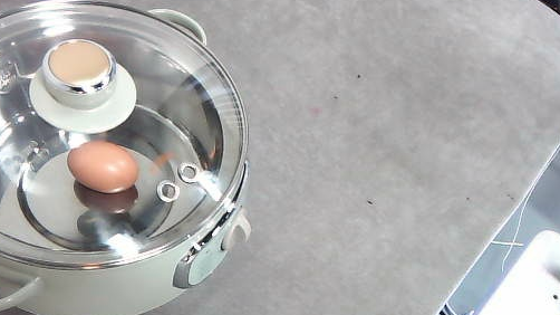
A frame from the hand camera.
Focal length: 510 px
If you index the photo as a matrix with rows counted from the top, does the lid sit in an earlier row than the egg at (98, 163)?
Yes
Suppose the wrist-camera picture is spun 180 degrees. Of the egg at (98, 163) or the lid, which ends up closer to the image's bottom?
The lid
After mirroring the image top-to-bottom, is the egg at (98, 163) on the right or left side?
Left
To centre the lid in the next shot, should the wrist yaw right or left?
Left
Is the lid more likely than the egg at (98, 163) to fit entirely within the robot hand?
No
